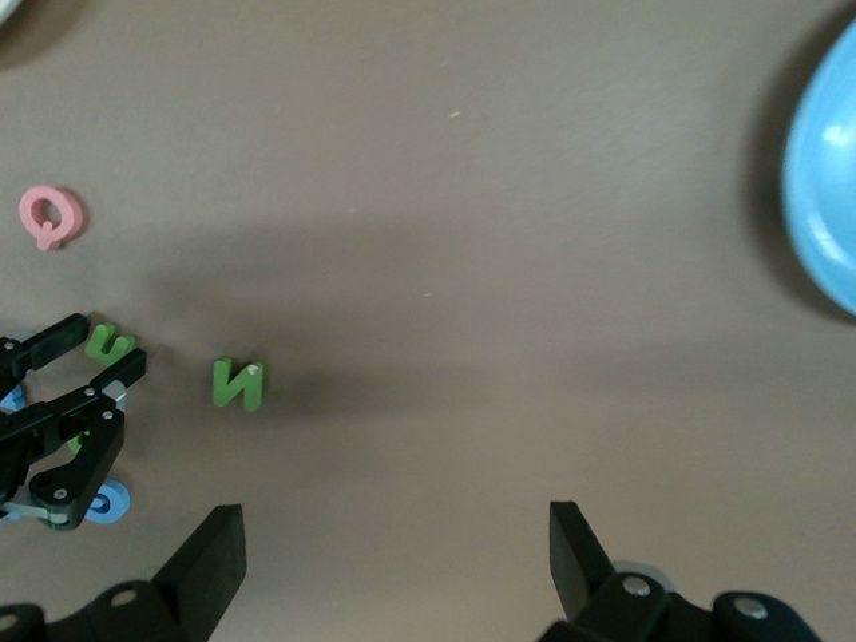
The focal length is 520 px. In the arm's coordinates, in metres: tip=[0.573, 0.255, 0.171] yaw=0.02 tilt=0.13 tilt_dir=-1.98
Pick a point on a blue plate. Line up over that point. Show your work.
Blue plate: at (821, 141)
Where the gripper would land: (425, 354)
Gap right in the picture ≈ 0.220 m
Gap up in the picture ≈ 0.126 m
Picture right, in the arm's axes = (cos(yaw), sin(yaw)) = (cos(0.02), sin(0.02)) = (1.000, 0.020)
Picture up, in the arm's axes = (-sin(yaw), cos(yaw)) = (-0.020, 1.000)
Move = gap right × picture right + gap up × picture up = 0.220 × (1.000, 0.020) + 0.126 × (-0.020, 1.000) = (0.217, 0.130) m
New position = tip + move = (0.573, 0.255) + (0.217, 0.130) = (0.790, 0.385) m
Distance to move = √(0.217² + 0.130²) = 0.253 m
Lined up to begin with (within 0.02 m)? 0.253 ≥ 0.02, so no
